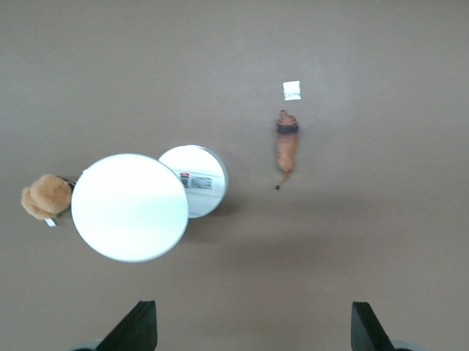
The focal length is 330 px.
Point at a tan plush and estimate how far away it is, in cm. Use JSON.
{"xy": [46, 198], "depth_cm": 52.7}
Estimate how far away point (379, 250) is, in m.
0.58
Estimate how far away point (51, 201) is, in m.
0.53
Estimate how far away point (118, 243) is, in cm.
35.3
